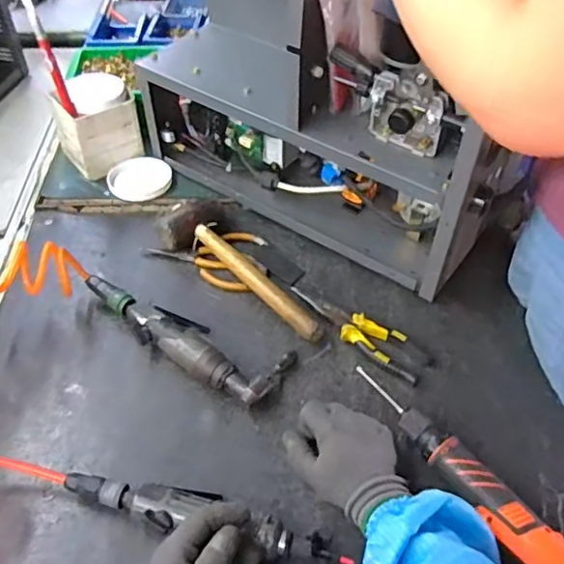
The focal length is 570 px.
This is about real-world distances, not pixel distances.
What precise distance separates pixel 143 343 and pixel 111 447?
0.429ft

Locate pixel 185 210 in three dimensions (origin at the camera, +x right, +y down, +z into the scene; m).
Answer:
(-0.137, -0.102, 0.811)

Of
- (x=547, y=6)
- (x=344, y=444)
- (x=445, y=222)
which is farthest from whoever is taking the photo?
(x=445, y=222)

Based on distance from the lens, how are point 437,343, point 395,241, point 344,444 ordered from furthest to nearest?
point 395,241
point 437,343
point 344,444

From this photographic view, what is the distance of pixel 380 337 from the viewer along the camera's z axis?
71.9cm

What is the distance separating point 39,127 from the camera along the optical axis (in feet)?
3.448

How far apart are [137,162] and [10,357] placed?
0.384 meters

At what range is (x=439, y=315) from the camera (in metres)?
0.745

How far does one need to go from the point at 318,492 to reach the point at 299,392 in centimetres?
13.4

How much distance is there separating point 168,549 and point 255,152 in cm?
59.0

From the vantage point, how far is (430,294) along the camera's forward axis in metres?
0.747

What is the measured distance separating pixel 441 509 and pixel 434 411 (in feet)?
0.561

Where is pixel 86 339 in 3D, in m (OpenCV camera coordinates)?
(-0.253, 0.074, 0.737)

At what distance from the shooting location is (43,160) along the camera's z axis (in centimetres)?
99.7

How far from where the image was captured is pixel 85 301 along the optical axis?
771 mm

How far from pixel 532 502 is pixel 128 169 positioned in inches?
29.09

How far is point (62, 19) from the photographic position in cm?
142.2

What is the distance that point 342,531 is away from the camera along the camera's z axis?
0.570m

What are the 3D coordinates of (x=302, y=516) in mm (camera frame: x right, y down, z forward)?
(21, 238, 579)

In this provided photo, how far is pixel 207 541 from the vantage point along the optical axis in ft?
1.629

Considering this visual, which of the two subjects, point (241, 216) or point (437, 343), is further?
point (241, 216)

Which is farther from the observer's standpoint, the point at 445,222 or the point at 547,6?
the point at 445,222

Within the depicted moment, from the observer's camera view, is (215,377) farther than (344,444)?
Yes
